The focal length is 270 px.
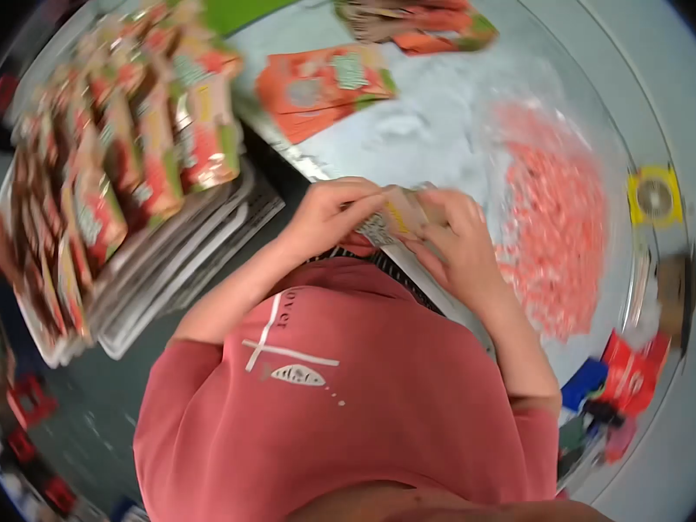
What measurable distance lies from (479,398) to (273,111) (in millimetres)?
534

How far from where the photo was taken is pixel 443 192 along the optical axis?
0.27m

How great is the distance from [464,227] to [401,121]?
31.6 cm

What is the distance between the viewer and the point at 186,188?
0.878 feet

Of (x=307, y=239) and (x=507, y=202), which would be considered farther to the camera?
(x=507, y=202)

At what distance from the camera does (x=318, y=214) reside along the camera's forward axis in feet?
0.93

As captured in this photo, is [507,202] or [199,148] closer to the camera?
[199,148]

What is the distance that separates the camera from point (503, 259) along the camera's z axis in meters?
0.51

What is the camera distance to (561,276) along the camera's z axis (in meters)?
0.47

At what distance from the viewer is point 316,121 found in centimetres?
44.2

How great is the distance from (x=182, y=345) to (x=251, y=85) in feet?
1.53

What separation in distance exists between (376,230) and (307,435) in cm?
25.6

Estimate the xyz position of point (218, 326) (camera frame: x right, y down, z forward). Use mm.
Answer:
(-155, 77, 286)

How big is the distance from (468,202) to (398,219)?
8.3cm

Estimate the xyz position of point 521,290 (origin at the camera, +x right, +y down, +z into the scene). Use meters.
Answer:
(0.374, 0.061, 0.486)

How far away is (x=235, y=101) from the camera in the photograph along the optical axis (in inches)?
16.54

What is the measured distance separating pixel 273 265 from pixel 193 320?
14.6 centimetres

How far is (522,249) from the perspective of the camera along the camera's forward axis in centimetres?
49.5

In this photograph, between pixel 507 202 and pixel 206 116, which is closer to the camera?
pixel 206 116

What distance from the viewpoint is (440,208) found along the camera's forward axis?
0.27 m

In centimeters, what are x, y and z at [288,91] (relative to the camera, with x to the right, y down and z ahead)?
(-11.4, -32.3, 42.6)
